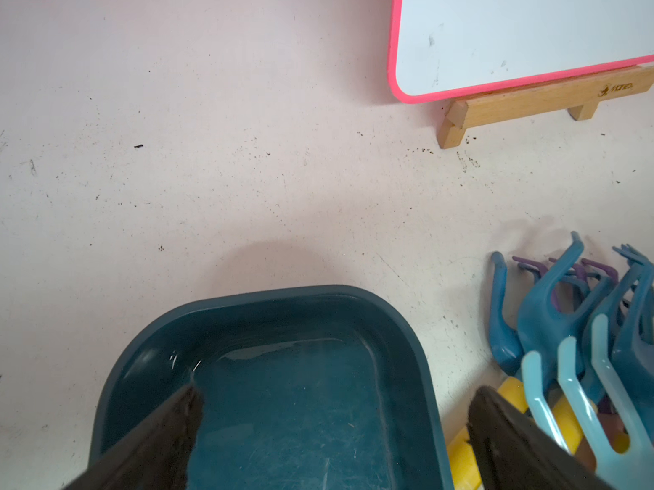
Prompt: Give the depth of the spot at (0, 139) relative to the camera. Reply in plain English.
Response: It's roughly 0.250 m from the lens.

Prompt: I'd like the distance from the camera to the spot at (42, 179). Reply in plain English.
Response: Estimated at 0.240 m.

Prompt: i need the depth for the spot at (497, 26)
Reply in plain English.
Response: Its depth is about 0.196 m.

Prompt: Does the spot at (604, 132) appear deeper in the image than the spot at (446, 338)? (Y/N)
Response: Y

Prompt: How far back from the lens is the spot at (21, 107)? Reply in plain English.
Response: It's 0.261 m away.

Prompt: is the spot at (131, 135) closer than 0.19 m to the camera
(Y/N)
Response: N

Prompt: Find the distance between the spot at (131, 135) and the spot at (0, 139). Reply in plain English.
Response: Around 0.108 m, point to point.

